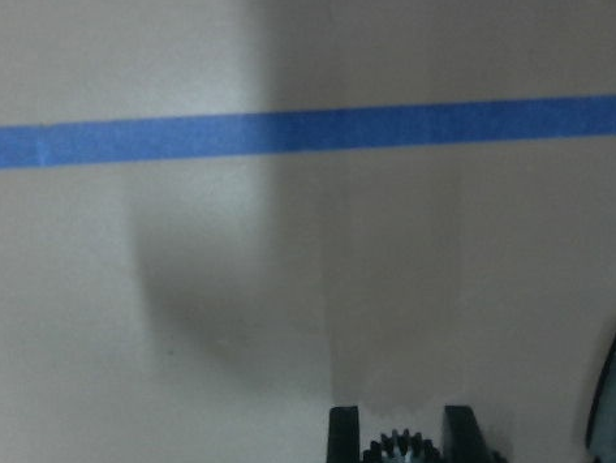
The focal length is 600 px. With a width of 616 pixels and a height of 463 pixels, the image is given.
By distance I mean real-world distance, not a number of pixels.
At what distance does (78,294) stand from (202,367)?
0.04 meters

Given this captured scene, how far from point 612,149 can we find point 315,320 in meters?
0.09

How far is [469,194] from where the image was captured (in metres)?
0.15

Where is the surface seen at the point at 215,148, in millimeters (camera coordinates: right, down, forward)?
(-22, -20, 149)

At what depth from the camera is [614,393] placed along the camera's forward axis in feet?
0.54

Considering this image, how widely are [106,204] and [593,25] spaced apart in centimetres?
12.7

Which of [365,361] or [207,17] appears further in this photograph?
[365,361]

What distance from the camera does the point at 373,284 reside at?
0.523ft

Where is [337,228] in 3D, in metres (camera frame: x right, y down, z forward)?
(0.008, -0.001, 0.155)

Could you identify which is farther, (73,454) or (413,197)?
(73,454)

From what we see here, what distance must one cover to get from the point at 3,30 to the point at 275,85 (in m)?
0.06

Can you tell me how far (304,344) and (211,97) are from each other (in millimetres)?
69

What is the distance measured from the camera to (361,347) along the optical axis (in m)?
0.17

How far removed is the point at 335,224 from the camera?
0.508 feet

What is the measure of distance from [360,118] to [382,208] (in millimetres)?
24

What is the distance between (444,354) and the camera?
0.17 metres

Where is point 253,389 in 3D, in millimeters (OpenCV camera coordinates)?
(-15, 43, 168)

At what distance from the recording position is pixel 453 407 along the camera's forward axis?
0.501ft

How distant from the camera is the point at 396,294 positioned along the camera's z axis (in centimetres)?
16.0

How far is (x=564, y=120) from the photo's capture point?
14.7cm
